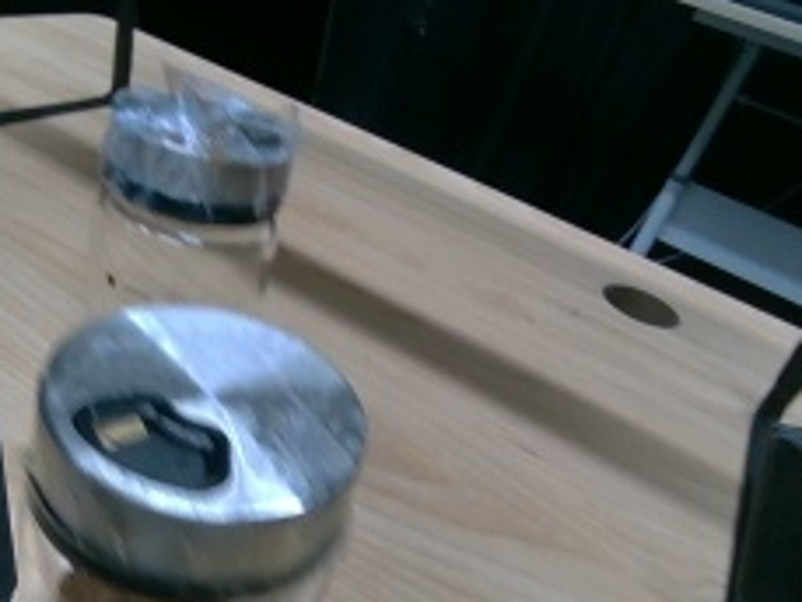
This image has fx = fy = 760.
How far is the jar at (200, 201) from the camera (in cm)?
21.8
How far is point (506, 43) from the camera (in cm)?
201.4
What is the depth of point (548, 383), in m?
0.366
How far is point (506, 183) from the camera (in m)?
2.194
